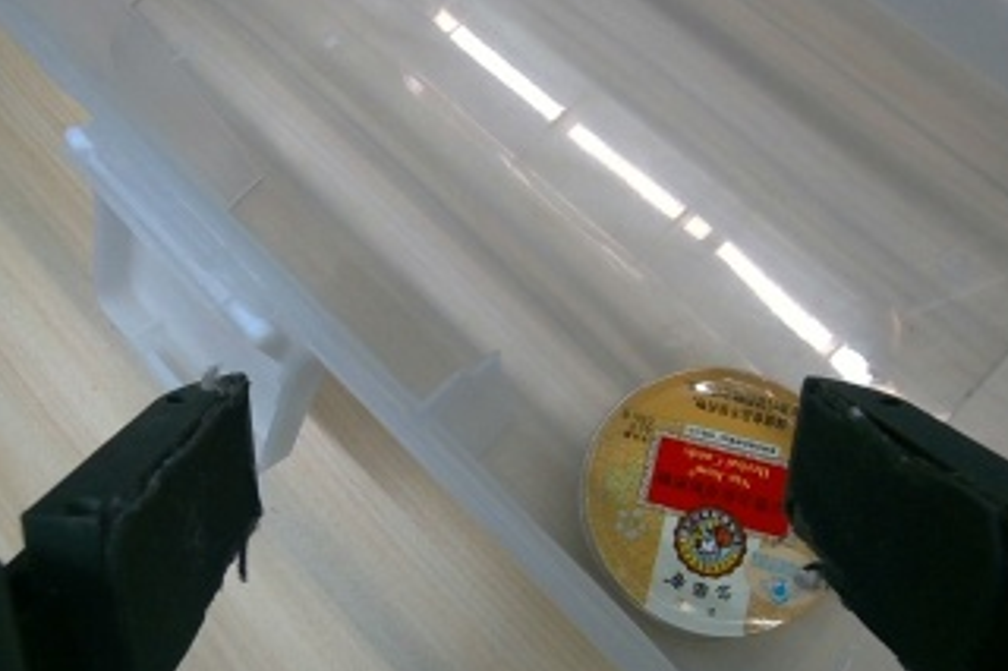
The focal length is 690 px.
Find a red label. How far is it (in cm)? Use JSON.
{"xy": [707, 477], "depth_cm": 17.7}
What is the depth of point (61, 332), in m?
0.23
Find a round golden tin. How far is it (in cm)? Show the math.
Position in the image: (700, 552)
Opposite edges: (679, 376), (713, 635)
Apparent size = sqrt((713 - 679)^2 + (635 - 376)^2) = 261 px
Real size ≈ 6.6 cm
Distance from the camera = focal length * real size / apparent size = 690 * 6.6 / 261 = 17.4 cm
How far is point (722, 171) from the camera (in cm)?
22.3
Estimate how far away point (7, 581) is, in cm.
6.2
